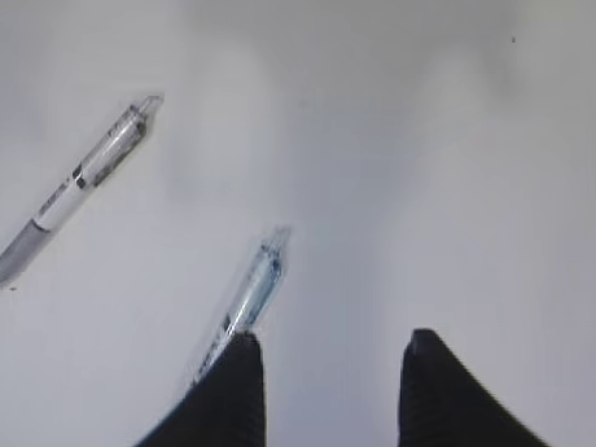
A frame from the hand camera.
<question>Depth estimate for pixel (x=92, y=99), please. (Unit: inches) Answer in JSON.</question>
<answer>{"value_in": 14.0}</answer>
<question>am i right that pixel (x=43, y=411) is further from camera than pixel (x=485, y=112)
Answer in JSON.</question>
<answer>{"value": true}</answer>
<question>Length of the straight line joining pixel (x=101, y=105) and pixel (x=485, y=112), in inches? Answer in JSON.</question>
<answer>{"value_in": 8.1}</answer>
